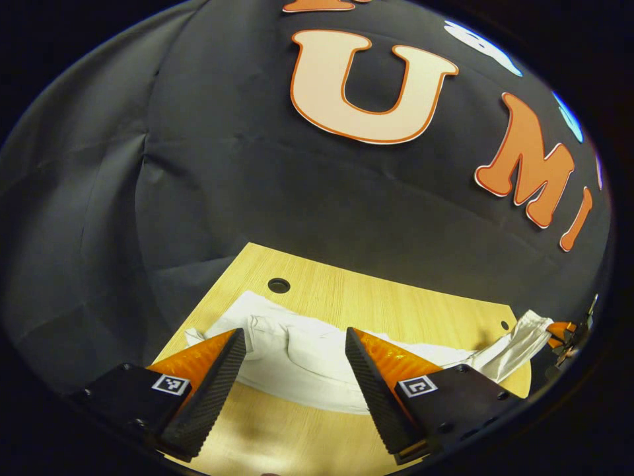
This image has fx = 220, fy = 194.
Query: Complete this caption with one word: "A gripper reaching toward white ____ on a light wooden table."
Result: Fabric
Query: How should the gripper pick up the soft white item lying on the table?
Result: Pinch a raised fold or edge gently and lift it slowly so it doesn't snag or slip.
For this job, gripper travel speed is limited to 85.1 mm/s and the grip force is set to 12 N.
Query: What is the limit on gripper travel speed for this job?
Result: The gripper travel speed is limited to 85.1 mm/s.
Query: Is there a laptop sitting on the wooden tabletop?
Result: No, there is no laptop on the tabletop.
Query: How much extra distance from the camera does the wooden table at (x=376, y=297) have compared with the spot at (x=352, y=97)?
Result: The depth of the wooden table at (x=376, y=297) exceeds that of the spot at (x=352, y=97) by 27.7 centimeters.
